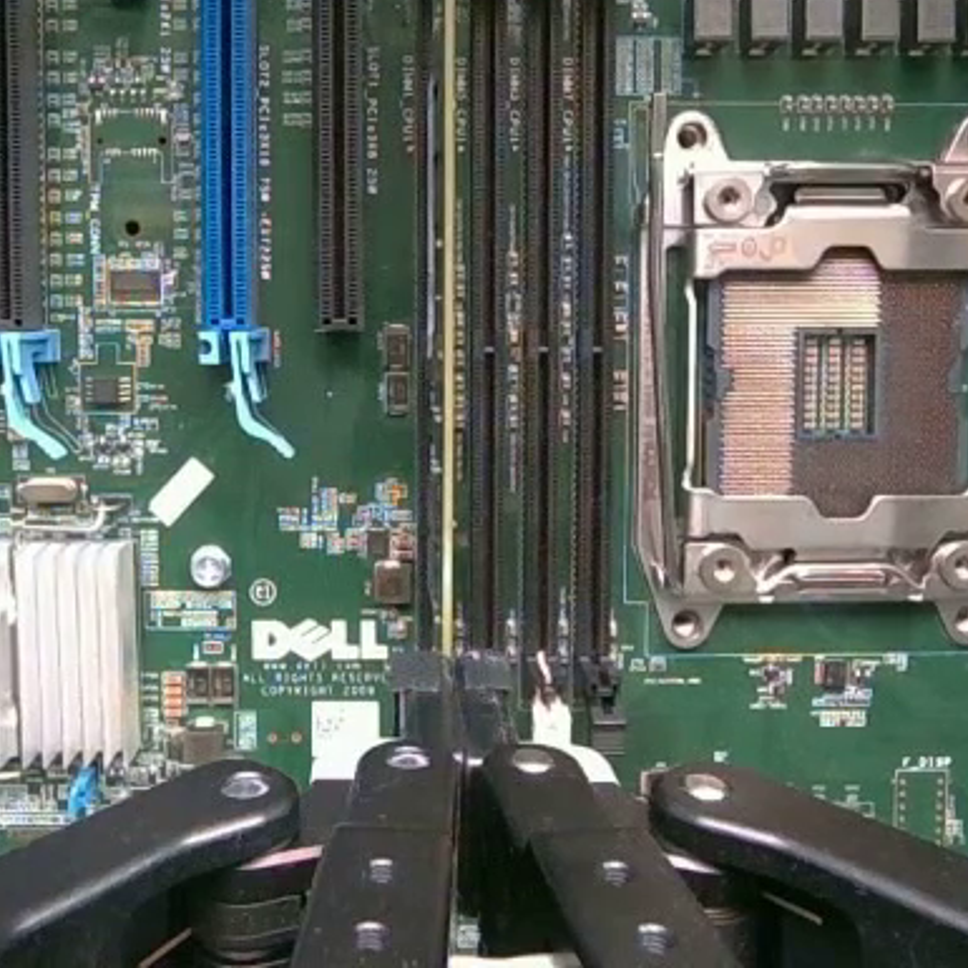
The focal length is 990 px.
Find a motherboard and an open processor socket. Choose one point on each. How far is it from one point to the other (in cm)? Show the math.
Motherboard: pixel (132, 164), depth ≈ 19.3 cm
Open processor socket: pixel (841, 378), depth ≈ 19.3 cm
Gap in the image plane ≈ 14.5 cm
Depth gap = 19.3 - 19.3 = 0.0 cm
Total distance = sqrt(gap in the image plane^2 + depth gap^2) = sqrt(14.5^2 + 0.0^2) = 14.5 cm
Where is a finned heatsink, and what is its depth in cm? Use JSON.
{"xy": [11, 647], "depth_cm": 18.9}
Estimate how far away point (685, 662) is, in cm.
19.8
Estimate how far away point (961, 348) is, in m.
0.193
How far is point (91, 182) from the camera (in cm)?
19.3
